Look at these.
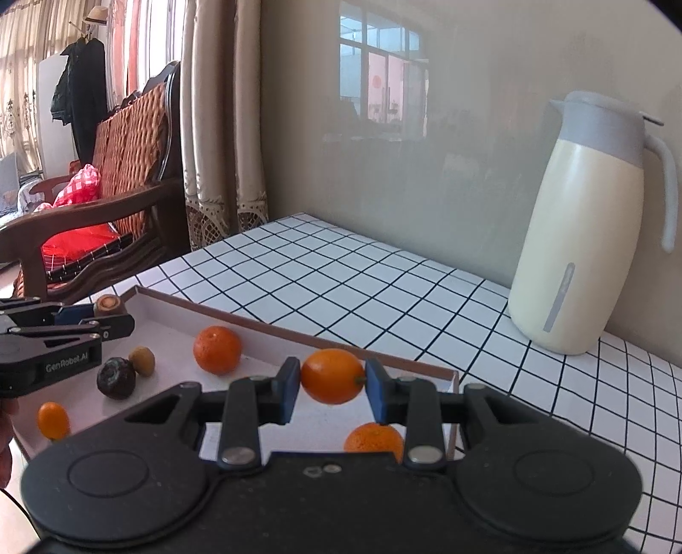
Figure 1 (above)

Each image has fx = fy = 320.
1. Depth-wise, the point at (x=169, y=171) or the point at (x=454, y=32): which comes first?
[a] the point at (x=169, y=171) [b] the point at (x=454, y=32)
b
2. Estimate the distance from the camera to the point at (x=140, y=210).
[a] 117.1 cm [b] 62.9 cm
b
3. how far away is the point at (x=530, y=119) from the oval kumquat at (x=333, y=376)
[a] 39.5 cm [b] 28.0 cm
a
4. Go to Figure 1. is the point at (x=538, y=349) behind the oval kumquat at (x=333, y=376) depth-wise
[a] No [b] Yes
b
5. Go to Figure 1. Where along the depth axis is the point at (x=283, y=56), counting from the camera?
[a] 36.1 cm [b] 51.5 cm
b
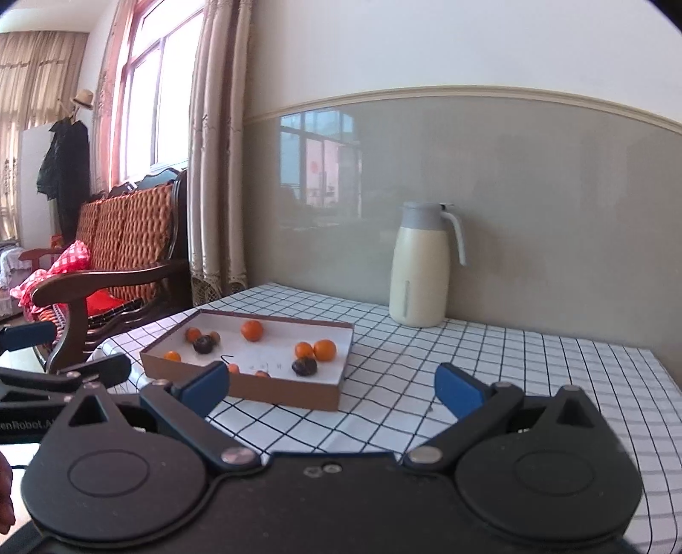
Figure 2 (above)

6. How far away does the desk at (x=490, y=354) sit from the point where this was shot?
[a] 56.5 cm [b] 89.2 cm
a
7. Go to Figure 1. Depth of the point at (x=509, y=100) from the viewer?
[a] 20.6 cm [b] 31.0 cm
b
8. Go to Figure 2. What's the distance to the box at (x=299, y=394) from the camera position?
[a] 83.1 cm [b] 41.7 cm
b
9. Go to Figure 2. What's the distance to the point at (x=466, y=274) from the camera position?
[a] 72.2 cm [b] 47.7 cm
a
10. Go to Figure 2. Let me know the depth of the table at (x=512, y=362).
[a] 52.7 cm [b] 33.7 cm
a
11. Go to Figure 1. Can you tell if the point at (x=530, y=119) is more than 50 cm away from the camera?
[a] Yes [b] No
b
